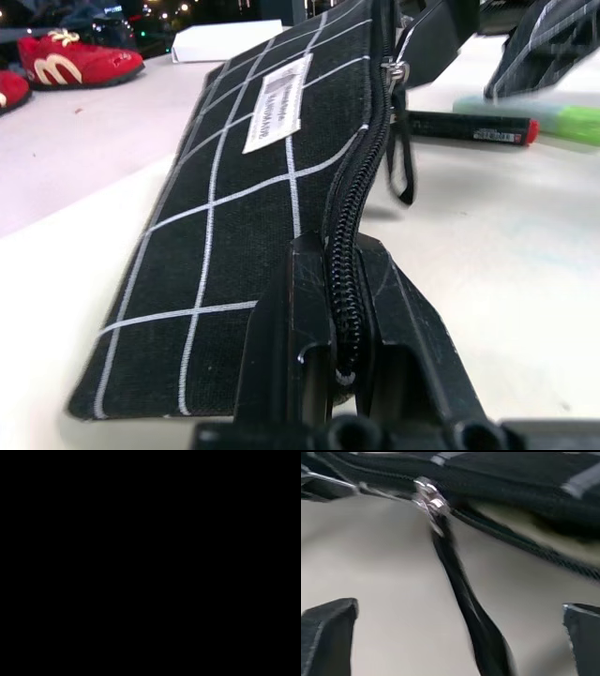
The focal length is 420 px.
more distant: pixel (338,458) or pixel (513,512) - pixel (338,458)
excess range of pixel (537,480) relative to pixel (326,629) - 0.04 metres
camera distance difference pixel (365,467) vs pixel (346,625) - 0.07 metres
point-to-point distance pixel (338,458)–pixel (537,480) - 0.09 metres
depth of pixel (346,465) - 0.16 metres
